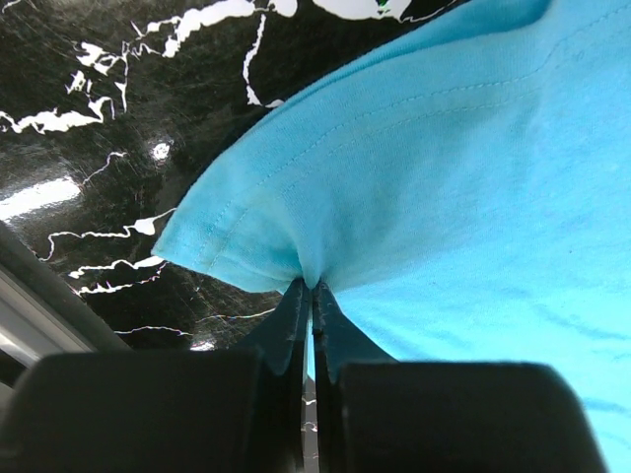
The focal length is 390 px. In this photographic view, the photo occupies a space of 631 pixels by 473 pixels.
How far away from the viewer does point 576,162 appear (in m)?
0.118

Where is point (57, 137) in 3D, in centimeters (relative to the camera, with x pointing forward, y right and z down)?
(11.0, -7.5, -3.0)

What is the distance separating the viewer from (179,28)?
0.306ft

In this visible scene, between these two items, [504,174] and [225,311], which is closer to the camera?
[504,174]

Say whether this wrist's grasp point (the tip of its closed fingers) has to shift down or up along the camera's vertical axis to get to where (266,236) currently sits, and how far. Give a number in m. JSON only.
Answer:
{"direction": "up", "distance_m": 0.021}

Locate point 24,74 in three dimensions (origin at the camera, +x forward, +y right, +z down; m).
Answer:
(0.099, -0.076, -0.043)

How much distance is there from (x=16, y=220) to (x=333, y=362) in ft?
0.396

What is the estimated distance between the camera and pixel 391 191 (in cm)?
12.2

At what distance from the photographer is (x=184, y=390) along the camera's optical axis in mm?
32

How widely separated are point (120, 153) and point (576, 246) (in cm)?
15.7

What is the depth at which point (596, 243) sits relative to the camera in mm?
138

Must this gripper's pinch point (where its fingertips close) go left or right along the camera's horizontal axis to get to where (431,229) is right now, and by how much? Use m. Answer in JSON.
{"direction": "right", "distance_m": 0.041}

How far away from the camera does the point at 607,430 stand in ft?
0.748

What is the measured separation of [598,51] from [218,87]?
0.101 meters

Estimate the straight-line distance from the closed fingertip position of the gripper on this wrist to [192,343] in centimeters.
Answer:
6.3

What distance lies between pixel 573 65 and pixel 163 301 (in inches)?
6.18

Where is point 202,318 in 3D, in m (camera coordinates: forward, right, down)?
(0.160, -0.048, 0.033)

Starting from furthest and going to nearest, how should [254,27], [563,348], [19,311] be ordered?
[563,348]
[19,311]
[254,27]

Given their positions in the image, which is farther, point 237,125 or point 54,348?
point 54,348

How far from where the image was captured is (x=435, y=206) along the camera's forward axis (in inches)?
4.94

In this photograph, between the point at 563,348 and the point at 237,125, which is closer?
the point at 237,125

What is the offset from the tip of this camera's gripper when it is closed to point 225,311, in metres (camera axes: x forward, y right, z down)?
(0.009, -0.036, 0.010)

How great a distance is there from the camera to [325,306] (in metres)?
0.111

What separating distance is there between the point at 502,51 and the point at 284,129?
60mm

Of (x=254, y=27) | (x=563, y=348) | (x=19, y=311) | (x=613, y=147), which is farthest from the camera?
(x=563, y=348)

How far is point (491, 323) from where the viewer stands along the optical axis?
165mm

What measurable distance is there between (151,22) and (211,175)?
0.042m
